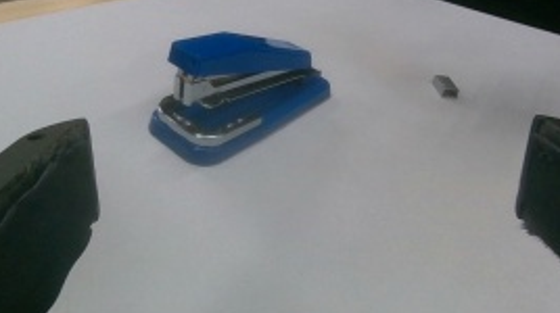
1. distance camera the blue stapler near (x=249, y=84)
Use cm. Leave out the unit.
28.9
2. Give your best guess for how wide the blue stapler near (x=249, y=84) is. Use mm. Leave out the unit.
71
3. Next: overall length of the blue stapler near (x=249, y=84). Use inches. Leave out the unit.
4.2
